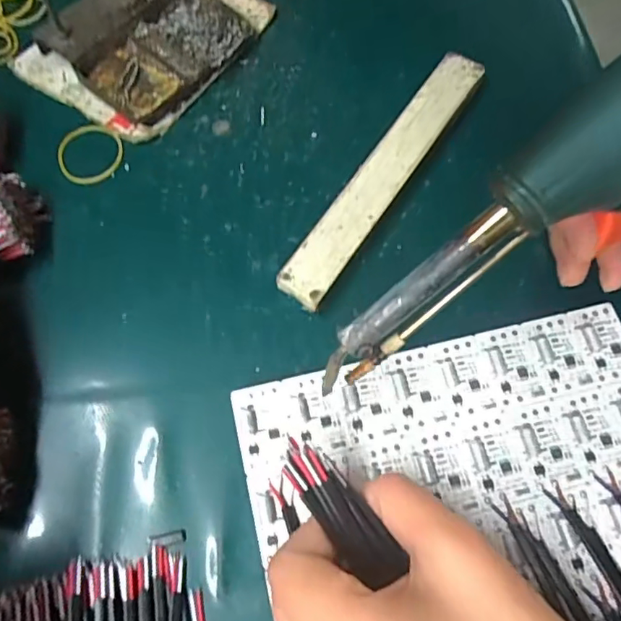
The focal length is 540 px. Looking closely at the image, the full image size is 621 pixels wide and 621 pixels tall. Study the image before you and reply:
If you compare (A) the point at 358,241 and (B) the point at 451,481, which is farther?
(A) the point at 358,241

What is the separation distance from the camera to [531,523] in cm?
25.1

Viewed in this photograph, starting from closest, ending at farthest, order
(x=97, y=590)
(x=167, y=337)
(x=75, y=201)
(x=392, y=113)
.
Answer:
(x=97, y=590) < (x=167, y=337) < (x=75, y=201) < (x=392, y=113)

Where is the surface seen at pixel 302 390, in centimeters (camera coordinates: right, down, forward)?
(-0.4, 4.0, 27.0)

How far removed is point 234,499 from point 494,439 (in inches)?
5.11

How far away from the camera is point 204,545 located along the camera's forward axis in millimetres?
257

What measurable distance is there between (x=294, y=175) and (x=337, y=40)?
0.121m

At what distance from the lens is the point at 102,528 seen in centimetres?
25.4

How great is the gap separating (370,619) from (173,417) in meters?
0.146

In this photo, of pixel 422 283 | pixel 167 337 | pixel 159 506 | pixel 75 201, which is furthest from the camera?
pixel 75 201

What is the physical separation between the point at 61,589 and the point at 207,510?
0.228 feet

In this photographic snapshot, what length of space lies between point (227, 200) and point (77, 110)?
121 mm

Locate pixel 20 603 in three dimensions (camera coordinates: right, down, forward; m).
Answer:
(-0.121, 0.122, 0.226)

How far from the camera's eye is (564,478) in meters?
0.258

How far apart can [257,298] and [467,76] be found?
0.199m

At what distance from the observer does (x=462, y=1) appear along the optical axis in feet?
1.408

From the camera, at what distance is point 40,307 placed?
0.983 ft

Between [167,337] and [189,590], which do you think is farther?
[167,337]

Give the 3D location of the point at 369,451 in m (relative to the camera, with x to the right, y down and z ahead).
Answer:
(0.028, 0.067, 0.260)

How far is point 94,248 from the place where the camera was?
1.019 ft

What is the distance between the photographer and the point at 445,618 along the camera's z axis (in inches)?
6.84

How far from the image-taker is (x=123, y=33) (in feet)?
1.145

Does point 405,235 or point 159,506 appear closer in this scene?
point 159,506
